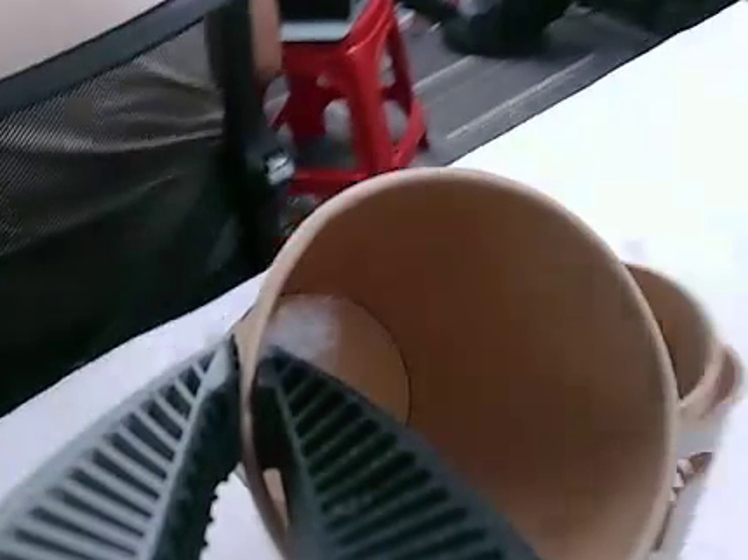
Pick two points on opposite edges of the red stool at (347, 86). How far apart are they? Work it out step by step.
Actual span ≈ 28.1 cm
Edges: (287, 101), (409, 71)
Span in pixels = √((409 - 287)² + (101 - 71)²) = 126 px
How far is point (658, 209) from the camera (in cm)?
54.7
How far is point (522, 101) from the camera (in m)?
1.868
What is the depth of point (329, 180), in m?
1.589
